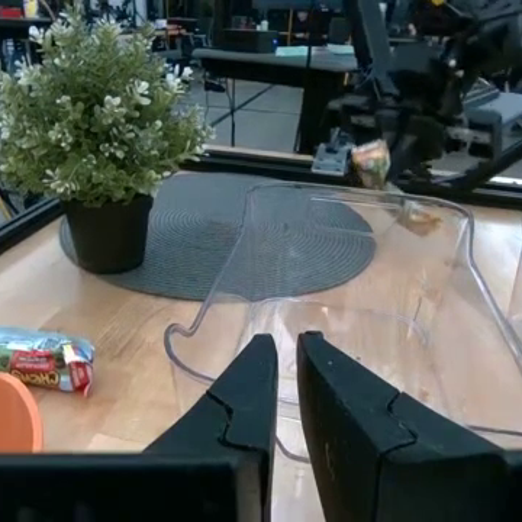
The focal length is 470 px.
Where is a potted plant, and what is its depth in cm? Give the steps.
Location: (92, 123)
Edges: (34, 193), (165, 66)
Size in the image = √((165 − 34)² + (193 − 66)²) = 182 px
Real size ≈ 14.6 cm
Depth = focal length × real size / size in the image = 470 × 14.6 / 182 = 37.7 cm
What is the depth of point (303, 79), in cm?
124.8
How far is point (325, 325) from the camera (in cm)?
40.8
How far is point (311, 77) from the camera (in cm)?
122.2
